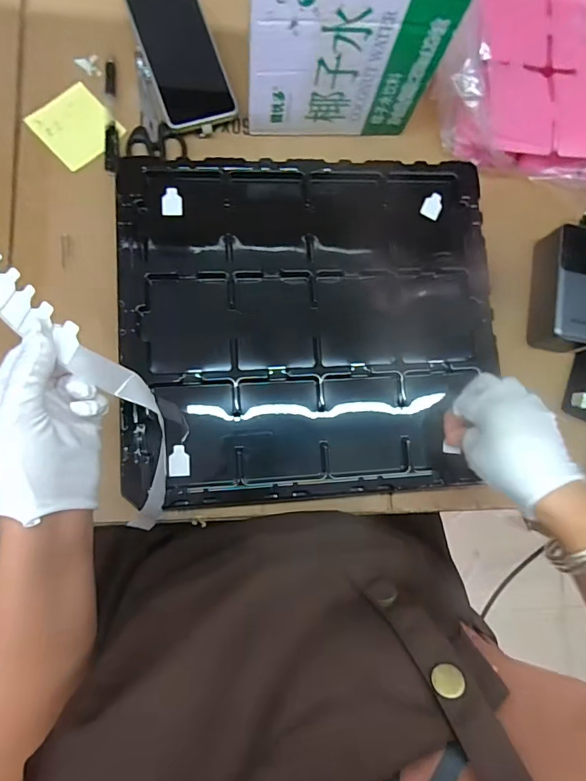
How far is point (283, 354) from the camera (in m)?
0.44
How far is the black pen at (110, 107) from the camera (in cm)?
48.5
